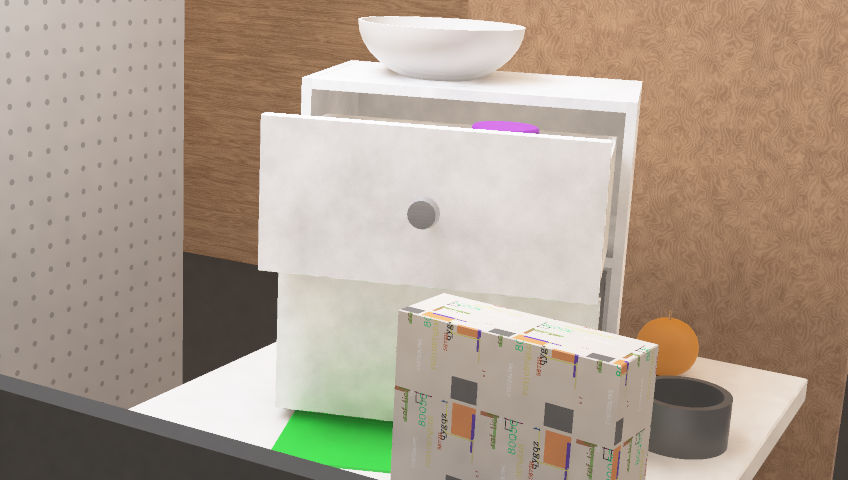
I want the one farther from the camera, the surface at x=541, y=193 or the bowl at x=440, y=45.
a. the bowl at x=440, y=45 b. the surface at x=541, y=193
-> a.
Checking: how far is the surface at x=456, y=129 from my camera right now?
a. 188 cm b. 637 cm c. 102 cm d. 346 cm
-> c.
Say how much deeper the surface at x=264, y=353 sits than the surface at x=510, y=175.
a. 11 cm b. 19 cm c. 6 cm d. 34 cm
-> d.
